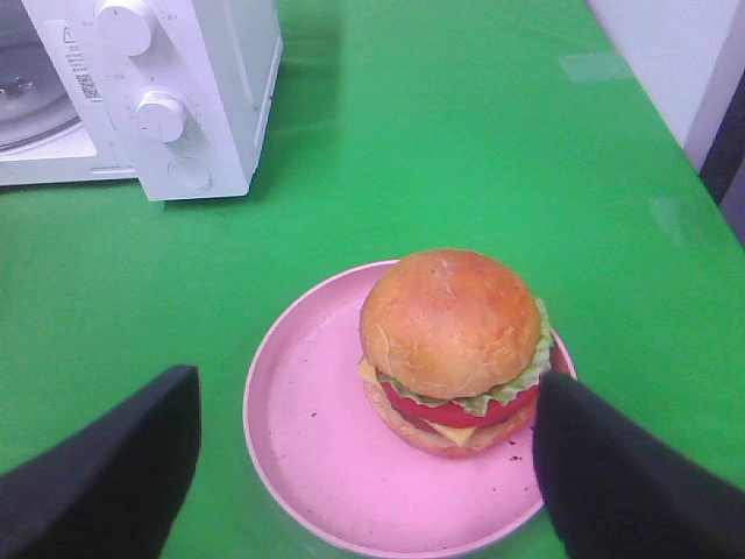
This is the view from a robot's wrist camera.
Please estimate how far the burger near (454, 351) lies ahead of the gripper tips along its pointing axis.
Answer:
0.182 metres.
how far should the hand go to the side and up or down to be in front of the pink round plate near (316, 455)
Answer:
0.033 metres left, then 0.181 metres down.
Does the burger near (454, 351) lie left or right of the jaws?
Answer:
Right.
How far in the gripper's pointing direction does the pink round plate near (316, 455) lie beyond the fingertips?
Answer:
0.206 metres.
